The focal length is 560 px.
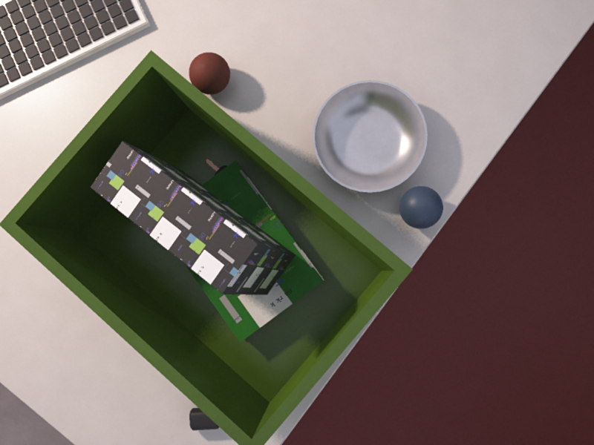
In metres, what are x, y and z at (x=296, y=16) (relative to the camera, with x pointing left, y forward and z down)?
(0.001, 0.807, -0.295)

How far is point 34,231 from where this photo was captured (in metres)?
0.654

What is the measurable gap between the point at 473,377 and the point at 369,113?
3.633ft

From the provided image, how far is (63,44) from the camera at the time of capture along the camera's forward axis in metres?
0.811

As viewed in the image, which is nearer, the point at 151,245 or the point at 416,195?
the point at 416,195

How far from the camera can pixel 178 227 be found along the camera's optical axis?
0.605m

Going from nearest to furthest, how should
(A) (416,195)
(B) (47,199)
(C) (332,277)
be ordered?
(B) (47,199) < (A) (416,195) < (C) (332,277)

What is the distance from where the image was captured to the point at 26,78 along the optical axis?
810 mm

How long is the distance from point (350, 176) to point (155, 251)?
0.948 feet

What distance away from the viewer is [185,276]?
0.782 meters

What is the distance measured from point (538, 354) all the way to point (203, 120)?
4.191ft

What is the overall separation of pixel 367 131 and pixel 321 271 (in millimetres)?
204

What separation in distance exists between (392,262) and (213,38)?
1.428 ft

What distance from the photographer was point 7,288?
79.9 cm

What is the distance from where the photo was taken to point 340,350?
1.954 ft

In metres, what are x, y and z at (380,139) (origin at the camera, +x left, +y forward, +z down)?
(-0.115, 0.780, -0.115)

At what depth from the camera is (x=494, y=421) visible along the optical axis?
1609 mm

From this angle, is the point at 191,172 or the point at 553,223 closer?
the point at 191,172

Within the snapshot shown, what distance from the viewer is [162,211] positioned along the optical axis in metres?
0.611

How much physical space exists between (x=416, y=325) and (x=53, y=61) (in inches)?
47.77

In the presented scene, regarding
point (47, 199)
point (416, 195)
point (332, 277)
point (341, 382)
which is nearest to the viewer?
point (47, 199)

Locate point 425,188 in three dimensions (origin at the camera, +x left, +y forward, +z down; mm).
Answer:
(-165, 729, -44)

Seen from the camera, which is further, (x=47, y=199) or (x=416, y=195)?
(x=416, y=195)
